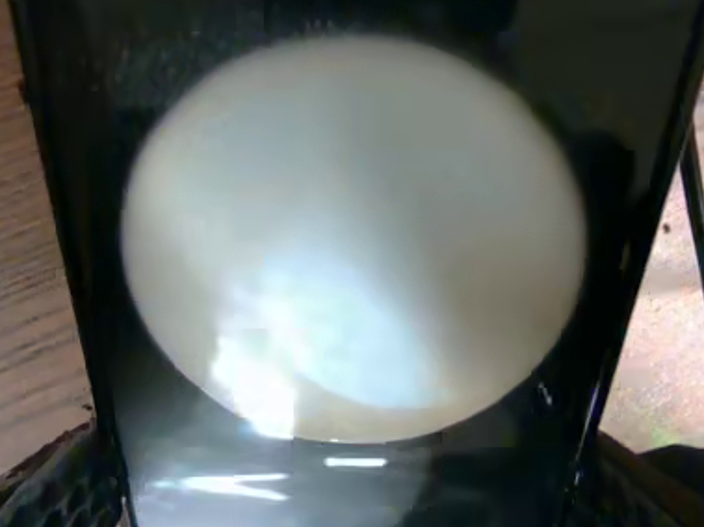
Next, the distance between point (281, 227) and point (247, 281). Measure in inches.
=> My estimate is 0.3 in.
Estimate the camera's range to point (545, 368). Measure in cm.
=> Point (545, 368) sits about 8.1 cm away.
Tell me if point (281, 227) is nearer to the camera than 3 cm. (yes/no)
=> no
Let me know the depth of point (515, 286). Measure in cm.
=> Roughly 7.4 cm.
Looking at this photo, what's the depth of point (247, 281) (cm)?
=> I'd estimate 7.2 cm.
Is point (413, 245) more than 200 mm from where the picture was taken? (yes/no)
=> no
